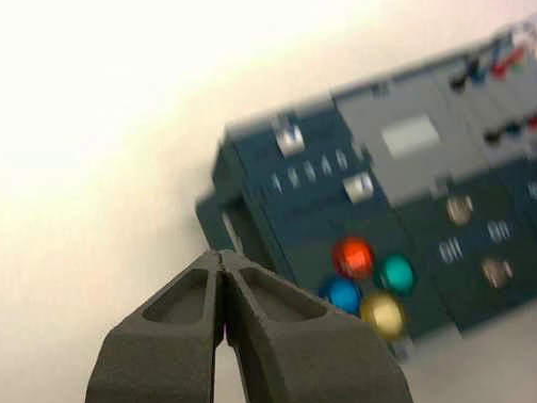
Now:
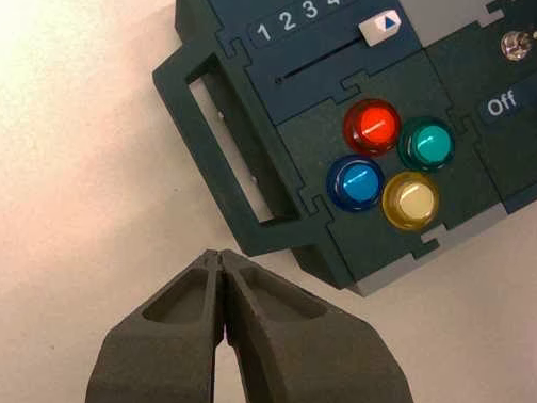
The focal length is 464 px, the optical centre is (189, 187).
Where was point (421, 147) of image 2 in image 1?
[390, 276]
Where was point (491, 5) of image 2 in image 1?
[439, 182]
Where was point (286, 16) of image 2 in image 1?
[293, 175]
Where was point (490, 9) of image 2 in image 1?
[438, 184]
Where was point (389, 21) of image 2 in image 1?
[365, 185]
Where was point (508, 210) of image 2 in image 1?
[460, 332]
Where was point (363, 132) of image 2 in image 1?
[347, 260]
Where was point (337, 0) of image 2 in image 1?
[329, 168]
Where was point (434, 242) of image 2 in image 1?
[403, 353]
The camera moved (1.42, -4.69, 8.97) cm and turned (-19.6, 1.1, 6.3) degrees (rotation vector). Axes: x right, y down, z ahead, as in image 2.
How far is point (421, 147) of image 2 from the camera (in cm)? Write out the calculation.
Match in image 1: (390, 276)
Lens distortion: small
Corrected for the turn = (390, 276) rotated by (19.6, -1.1, -6.3) degrees = (379, 94)
Parallax in y = 94 - 147 = -53 px
Pixels from centre = 94 - 187 = -93 px
Depth = (focal length * move down - pixels from centre * move ahead) / parallax = (464 * (-4.69) - (-93) * 8.97) / (-53) = (-2176.16 - (-834.21)) / (-53) = -1341.95 / (-53) = 25.3 cm
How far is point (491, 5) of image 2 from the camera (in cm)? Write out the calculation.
Match in image 1: (439, 182)
Lens distortion: small
Corrected for the turn = (439, 182) rotated by (19.6, -1.1, -6.3) degrees = (435, -13)
Parallax in x = 435 - 491 = -56 px
Pixels from centre = 435 - 189 = 246 px
Depth = (focal length * move right - pixels from centre * move ahead) / parallax = (464 * 1.42 - 246 * 8.97) / (-56) = (658.88 - 2206.62) / (-56) = -1547.74 / (-56) = 27.6 cm
